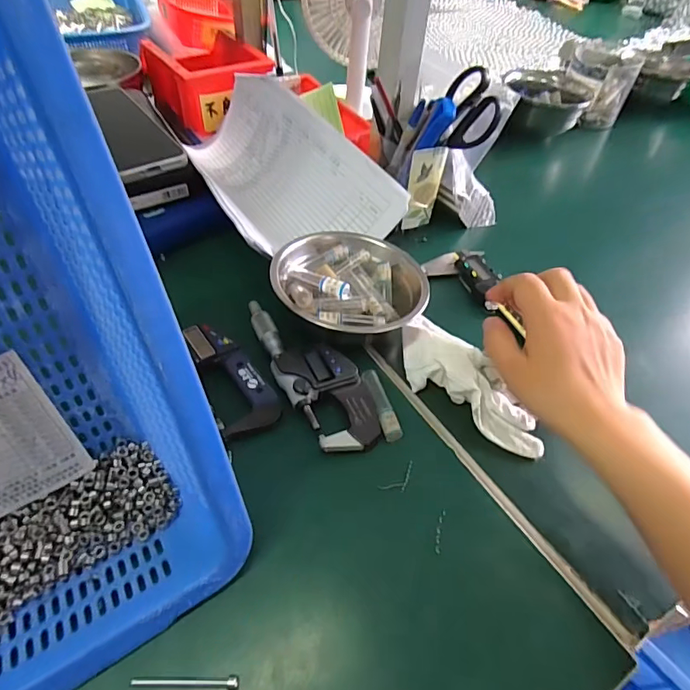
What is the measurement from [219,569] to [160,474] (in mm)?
73

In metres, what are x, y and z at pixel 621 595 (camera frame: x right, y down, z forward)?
(0.166, 0.151, 0.285)

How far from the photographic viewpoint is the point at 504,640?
26.9 centimetres

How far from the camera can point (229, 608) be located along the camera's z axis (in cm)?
27.3

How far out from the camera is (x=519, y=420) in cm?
35.1

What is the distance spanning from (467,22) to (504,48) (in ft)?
0.574

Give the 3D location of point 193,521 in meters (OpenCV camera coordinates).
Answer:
(-0.090, 0.105, 0.282)

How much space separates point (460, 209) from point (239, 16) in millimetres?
422

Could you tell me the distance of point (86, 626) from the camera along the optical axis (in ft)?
0.817

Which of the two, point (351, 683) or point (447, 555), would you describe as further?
point (447, 555)

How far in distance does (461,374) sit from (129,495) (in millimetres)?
239

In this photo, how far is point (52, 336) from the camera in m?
0.263

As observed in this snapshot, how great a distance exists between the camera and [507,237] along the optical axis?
0.756m

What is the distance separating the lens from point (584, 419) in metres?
0.287

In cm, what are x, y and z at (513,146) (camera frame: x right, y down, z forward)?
(25.0, -29.4, 70.1)

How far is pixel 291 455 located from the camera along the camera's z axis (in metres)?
0.331

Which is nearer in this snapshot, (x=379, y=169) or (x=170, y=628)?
(x=170, y=628)

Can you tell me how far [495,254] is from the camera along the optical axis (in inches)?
29.78

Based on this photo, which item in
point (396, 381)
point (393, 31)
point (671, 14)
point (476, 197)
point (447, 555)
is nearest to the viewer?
point (447, 555)

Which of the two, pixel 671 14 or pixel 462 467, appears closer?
pixel 462 467

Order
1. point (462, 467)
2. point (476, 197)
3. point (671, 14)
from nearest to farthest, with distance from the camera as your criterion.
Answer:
point (462, 467)
point (476, 197)
point (671, 14)

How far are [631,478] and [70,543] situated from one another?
32.6 cm

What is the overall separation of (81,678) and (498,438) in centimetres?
28.8
